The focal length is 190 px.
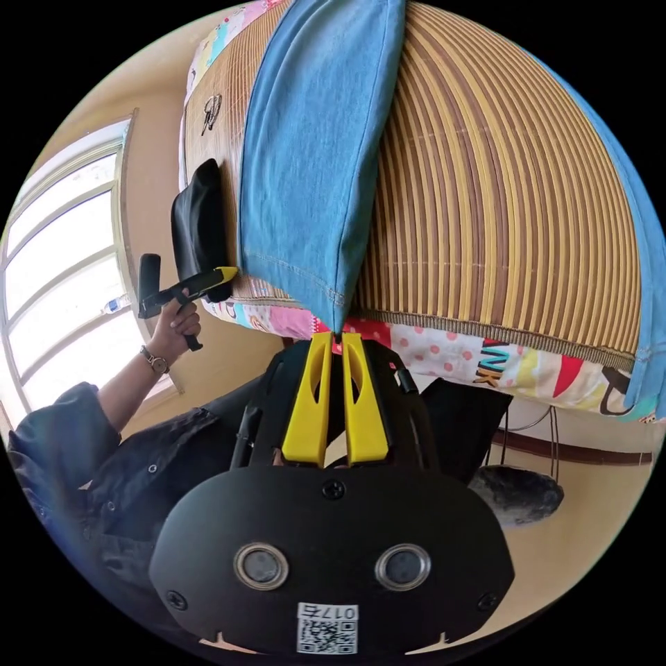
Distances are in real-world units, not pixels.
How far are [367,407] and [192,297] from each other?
0.354m

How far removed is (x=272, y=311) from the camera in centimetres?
30.3

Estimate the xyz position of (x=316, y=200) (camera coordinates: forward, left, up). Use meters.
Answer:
(0.156, 0.016, 0.130)

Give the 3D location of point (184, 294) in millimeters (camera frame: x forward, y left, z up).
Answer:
(276, 258, 78)

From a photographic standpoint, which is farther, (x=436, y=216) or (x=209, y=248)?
(x=209, y=248)

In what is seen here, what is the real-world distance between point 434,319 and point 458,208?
0.084 metres

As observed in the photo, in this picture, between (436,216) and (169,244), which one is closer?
(436,216)

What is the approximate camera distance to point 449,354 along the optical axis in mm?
144

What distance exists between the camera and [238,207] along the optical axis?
9.76 inches

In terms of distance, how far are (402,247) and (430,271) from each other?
2.9cm

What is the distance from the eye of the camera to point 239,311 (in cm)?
40.2

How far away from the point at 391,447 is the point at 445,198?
14.9 centimetres

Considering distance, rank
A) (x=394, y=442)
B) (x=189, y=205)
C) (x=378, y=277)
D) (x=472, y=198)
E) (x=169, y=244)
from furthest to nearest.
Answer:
(x=169, y=244), (x=189, y=205), (x=378, y=277), (x=472, y=198), (x=394, y=442)

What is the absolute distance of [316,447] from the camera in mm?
61

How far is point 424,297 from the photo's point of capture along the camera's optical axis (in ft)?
0.451

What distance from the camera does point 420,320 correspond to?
0.486 ft

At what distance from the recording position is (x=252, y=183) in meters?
0.205

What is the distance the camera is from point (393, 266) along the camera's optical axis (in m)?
0.144

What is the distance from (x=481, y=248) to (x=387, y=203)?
0.252 feet

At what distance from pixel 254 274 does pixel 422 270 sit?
10.07 inches

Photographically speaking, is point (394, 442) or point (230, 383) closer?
point (394, 442)

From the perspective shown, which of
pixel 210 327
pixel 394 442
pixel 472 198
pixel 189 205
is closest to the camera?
pixel 394 442

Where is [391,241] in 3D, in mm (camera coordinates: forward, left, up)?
(137, -46, 76)
